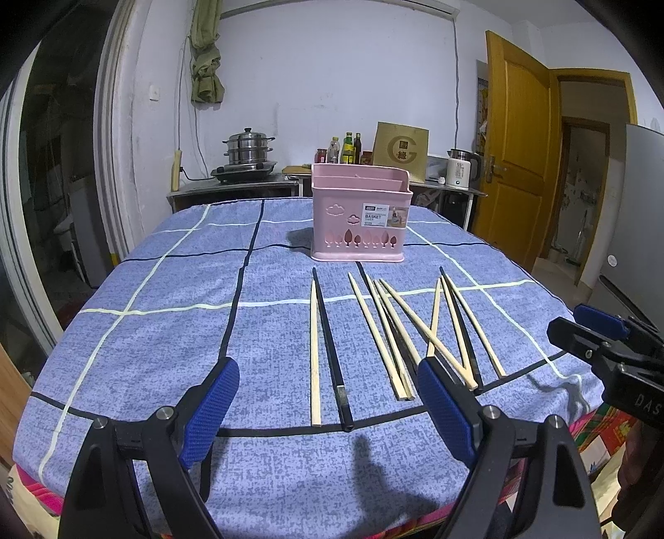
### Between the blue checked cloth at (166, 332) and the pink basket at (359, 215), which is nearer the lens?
The blue checked cloth.

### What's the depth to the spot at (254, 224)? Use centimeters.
51.9 cm.

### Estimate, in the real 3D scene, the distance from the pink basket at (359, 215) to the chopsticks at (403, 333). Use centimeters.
18.9 cm.

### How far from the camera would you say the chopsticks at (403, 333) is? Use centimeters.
24.0 cm.

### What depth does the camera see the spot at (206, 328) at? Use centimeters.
24.0 cm.

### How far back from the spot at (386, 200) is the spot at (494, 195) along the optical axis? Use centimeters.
100.0 cm.

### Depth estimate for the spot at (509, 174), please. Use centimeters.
126.8 cm.

